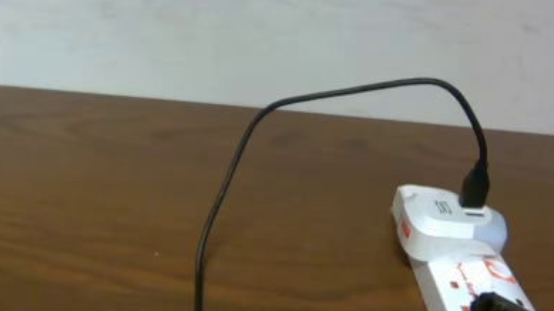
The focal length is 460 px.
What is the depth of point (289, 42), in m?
0.57
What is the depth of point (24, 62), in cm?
62.7
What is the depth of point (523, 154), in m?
0.52
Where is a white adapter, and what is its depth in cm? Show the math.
Position in the image: (450, 234)
Edges: (414, 270), (505, 234)
Apparent span = √((505 - 414)² + (270 - 234)²) = 98 px
True span ≈ 6.6 cm
Depth = focal length × true span / apparent span = 460 × 6.6 / 98 = 31.0 cm
